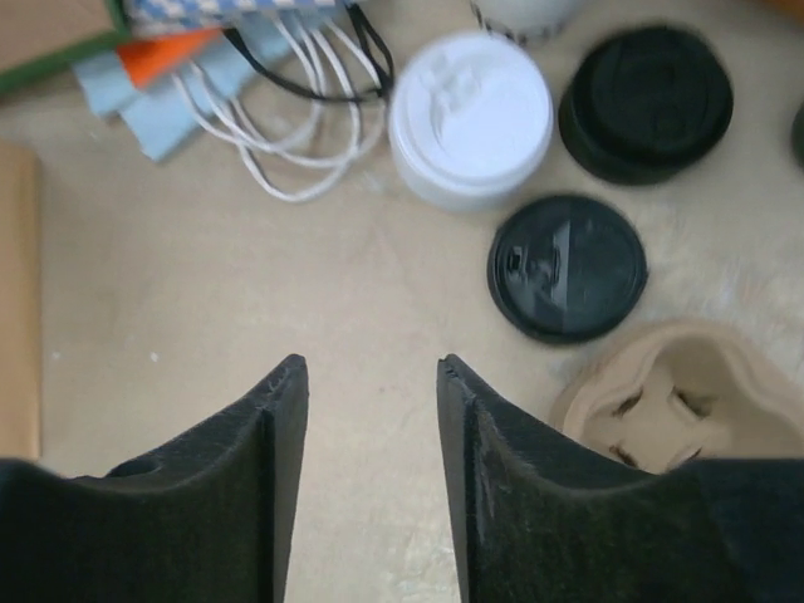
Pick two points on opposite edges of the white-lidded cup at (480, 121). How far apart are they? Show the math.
Physical size: about 8.8 cm
Opposite edges: (390, 121), (553, 121)
Apparent size = 553 - 390 = 163 px
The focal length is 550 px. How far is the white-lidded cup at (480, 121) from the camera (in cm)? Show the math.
Distance = focal length * physical size / apparent size = 550 * 8.8 / 163 = 29.7 cm
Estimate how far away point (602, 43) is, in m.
0.304
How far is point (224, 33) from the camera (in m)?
0.338
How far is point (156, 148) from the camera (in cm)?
36.0
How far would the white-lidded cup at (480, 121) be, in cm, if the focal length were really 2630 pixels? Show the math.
Distance = focal length * physical size / apparent size = 2630 * 8.8 / 163 = 142.0 cm
